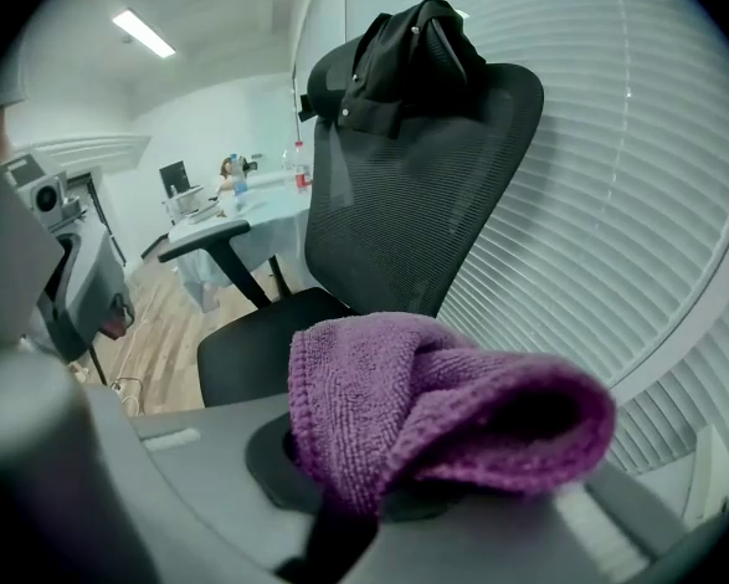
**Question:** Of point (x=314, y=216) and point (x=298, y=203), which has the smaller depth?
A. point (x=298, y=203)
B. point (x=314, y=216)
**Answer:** B

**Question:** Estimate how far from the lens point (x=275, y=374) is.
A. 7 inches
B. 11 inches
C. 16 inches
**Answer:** C

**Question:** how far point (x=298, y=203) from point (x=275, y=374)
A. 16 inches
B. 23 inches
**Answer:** B

